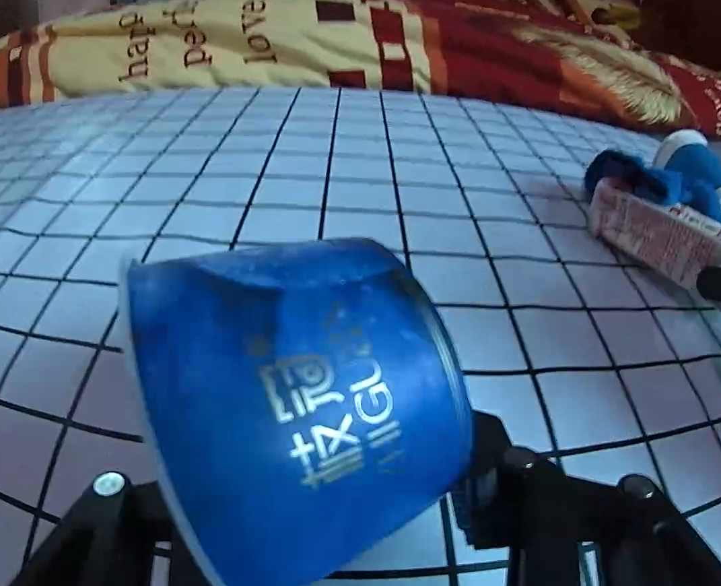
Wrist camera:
- farther object (the spot at pixel (x=573, y=131) | the spot at pixel (x=445, y=452)): the spot at pixel (x=573, y=131)
- camera depth of the bed located at (x=317, y=39): 17 inches
- the spot at pixel (x=608, y=76) compared to the blue cup located at (x=297, y=409), nearer: the blue cup located at (x=297, y=409)
